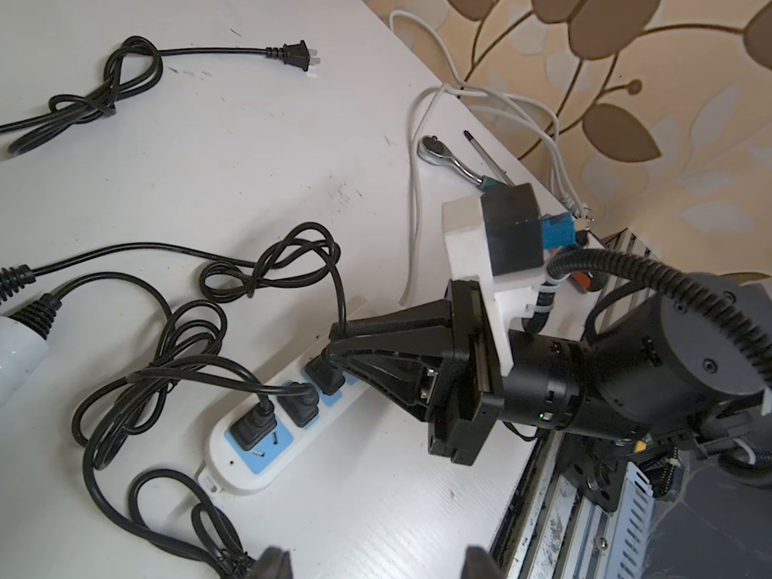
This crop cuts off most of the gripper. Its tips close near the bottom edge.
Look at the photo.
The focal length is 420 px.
claw tip to the power strip near (241, 477) distance: 197 mm.
